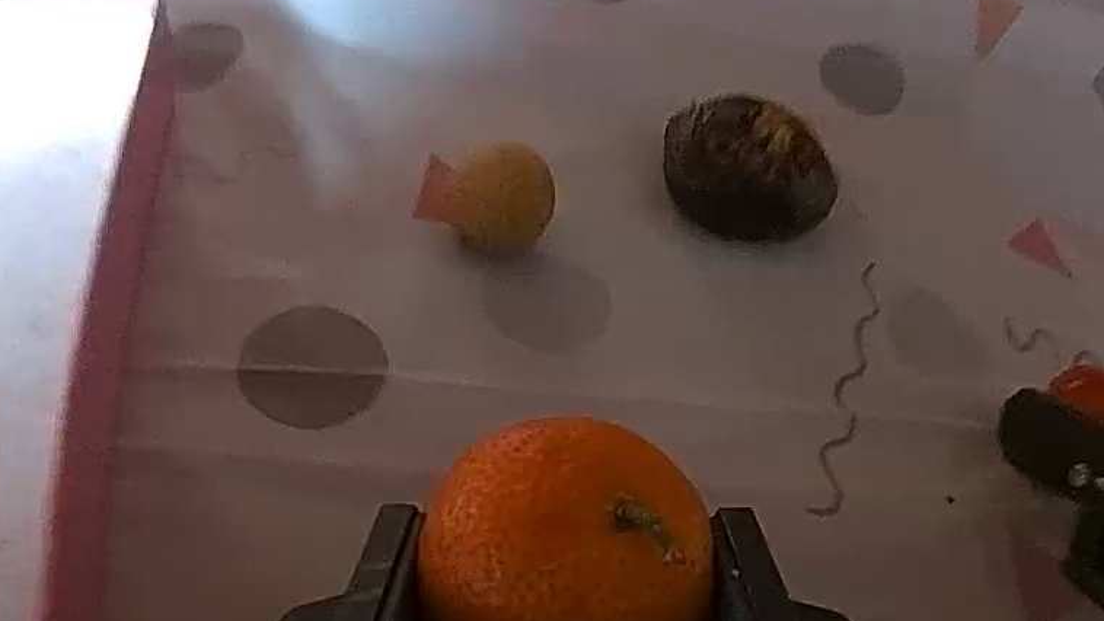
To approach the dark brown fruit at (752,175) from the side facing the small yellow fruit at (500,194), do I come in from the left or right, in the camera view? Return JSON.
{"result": "left"}

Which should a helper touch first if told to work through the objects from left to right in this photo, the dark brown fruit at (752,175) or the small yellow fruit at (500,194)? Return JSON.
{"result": "the small yellow fruit"}

